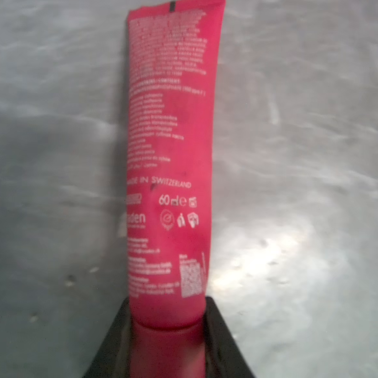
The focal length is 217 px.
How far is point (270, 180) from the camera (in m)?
0.109
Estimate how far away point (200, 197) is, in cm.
8.6
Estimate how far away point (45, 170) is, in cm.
10.1
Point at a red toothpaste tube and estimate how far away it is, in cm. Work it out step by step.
Location: (167, 140)
Edge pixels: (127, 183), (211, 184)
Span in pixels = sqrt((211 - 127)**2 + (184 - 183)**2) = 84 px
Physical span ~ 3.4 cm
Depth = focal length * physical span / span in pixels = 217 * 3.4 / 84 = 8.8 cm
